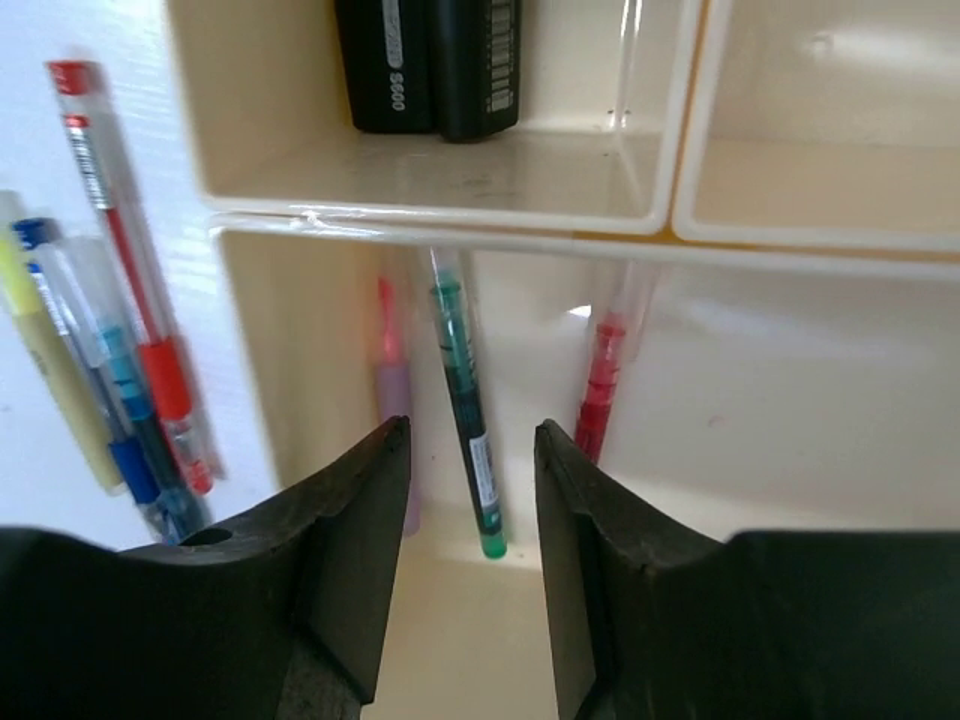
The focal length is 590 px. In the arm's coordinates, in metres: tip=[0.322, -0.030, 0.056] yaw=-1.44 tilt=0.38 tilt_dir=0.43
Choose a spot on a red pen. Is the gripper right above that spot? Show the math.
Red pen: pixel (71, 75)
Spot straight below the gripper: (489, 359)
Offset right in the picture ≈ -0.110 m
Offset up in the picture ≈ 0.080 m
Picture right, in the arm's axes = (cos(yaw), sin(yaw)) = (cos(-1.44), sin(-1.44)) = (0.130, -0.991)
Picture up, in the arm's axes = (-sin(yaw), cos(yaw)) = (0.991, 0.130)
Move = offset right · picture right + offset up · picture up = -0.110 · (0.130, -0.991) + 0.080 · (0.991, 0.130) = (0.065, 0.119) m
New position = tip + move = (0.322, -0.030) + (0.065, 0.119) = (0.387, 0.089) m
Distance to move = √(0.065² + 0.119²) = 0.136 m
Lined up (within 0.02 m)? 0.136 ≥ 0.02, so no
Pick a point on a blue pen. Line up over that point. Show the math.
Blue pen: pixel (171, 510)
Spot straight below the gripper: (489, 359)
Offset right in the picture ≈ -0.129 m
Offset up in the picture ≈ -0.079 m
Picture right, in the arm's axes = (cos(yaw), sin(yaw)) = (cos(-1.44), sin(-1.44)) = (0.130, -0.991)
Picture up, in the arm's axes = (-sin(yaw), cos(yaw)) = (0.991, 0.130)
Move = offset right · picture right + offset up · picture up = -0.129 · (0.130, -0.991) + (-0.079) · (0.991, 0.130) = (-0.095, 0.118) m
New position = tip + move = (0.322, -0.030) + (-0.095, 0.118) = (0.227, 0.088) m
Distance to move = √((-0.095)² + 0.118²) = 0.151 m
Already lined up (within 0.02 m)? 0.151 ≥ 0.02, so no
